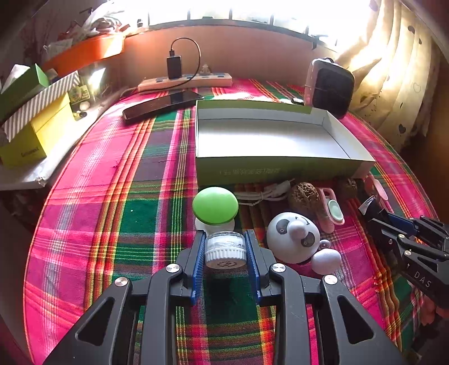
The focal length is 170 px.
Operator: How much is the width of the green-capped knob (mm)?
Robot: 33 millimeters
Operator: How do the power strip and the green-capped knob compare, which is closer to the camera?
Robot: Closer: the green-capped knob
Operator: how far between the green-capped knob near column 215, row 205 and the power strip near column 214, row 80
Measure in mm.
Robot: 401 millimeters
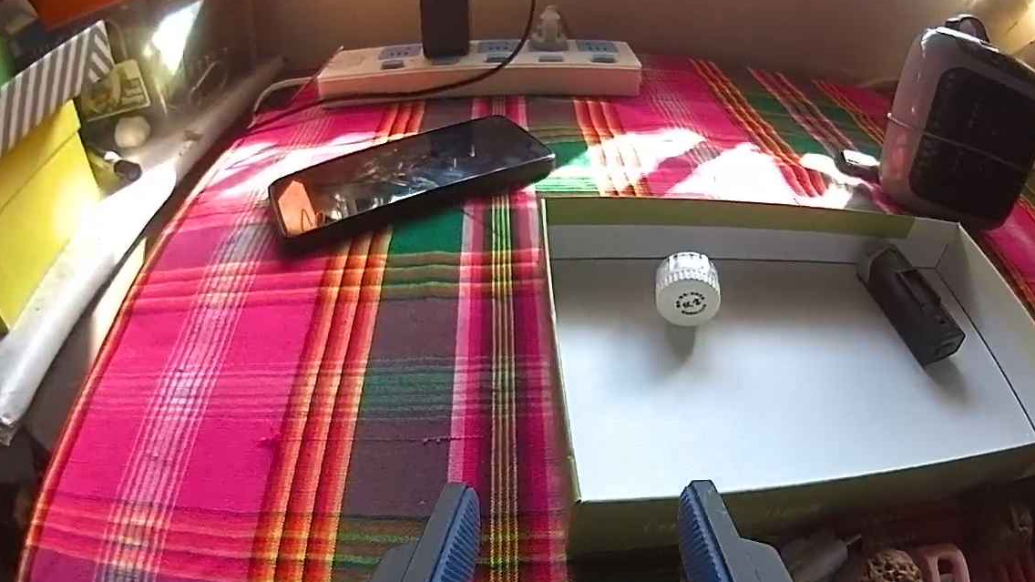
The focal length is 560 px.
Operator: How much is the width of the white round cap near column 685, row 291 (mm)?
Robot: 26 millimeters
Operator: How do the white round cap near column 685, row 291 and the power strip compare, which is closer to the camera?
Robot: Closer: the white round cap
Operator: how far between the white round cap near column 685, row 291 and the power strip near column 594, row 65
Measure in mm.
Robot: 260 millimeters
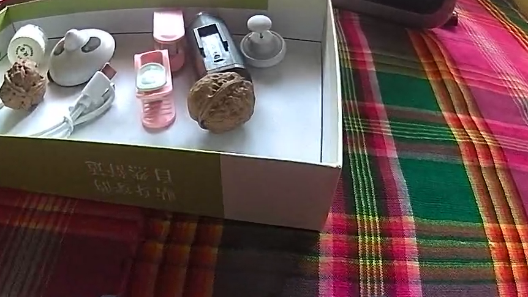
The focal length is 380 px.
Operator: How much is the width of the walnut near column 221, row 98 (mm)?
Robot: 29 millimeters
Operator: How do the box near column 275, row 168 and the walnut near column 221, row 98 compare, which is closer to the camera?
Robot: Closer: the box
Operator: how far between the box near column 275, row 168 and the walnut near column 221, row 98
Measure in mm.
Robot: 55 millimeters
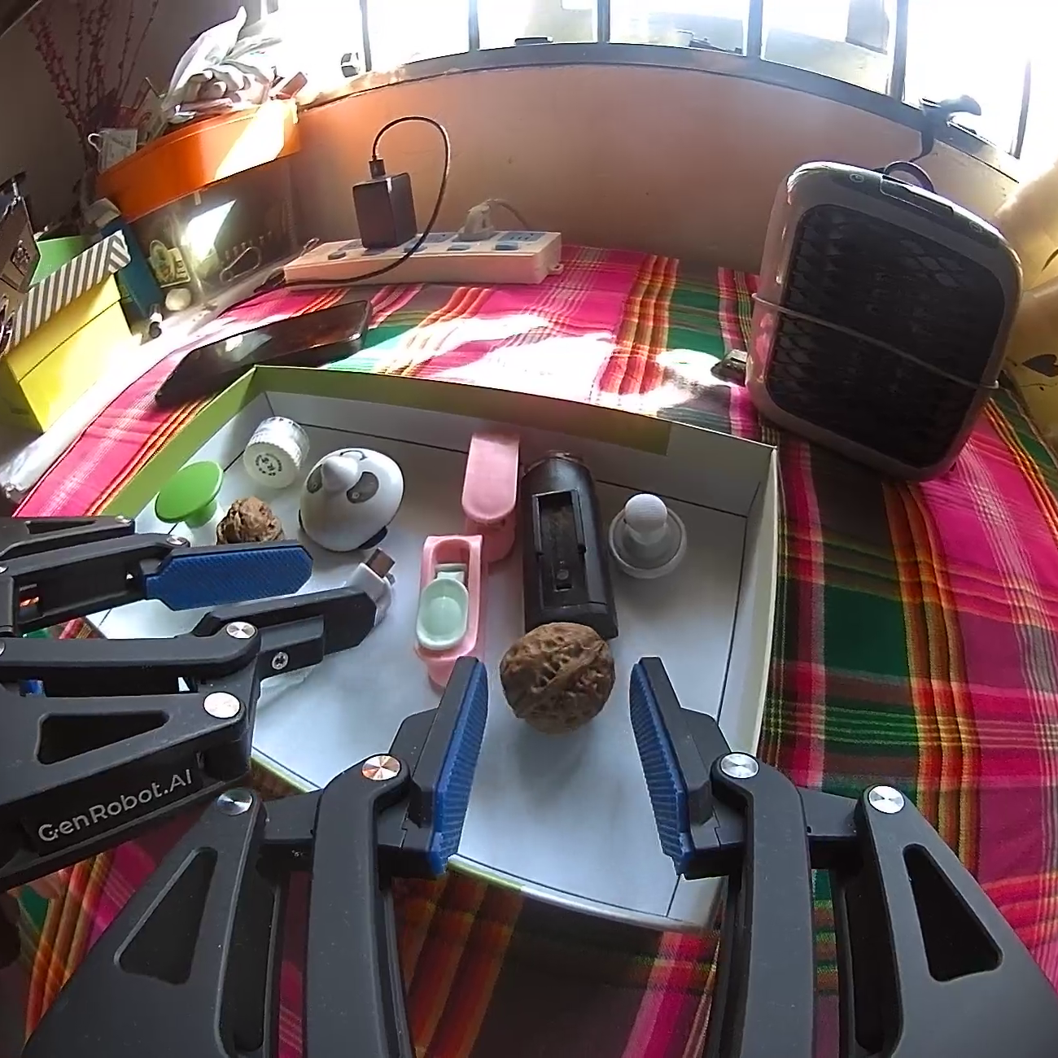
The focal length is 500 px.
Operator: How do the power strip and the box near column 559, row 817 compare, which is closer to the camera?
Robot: Closer: the box
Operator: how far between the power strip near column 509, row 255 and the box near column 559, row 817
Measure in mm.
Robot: 361 millimeters
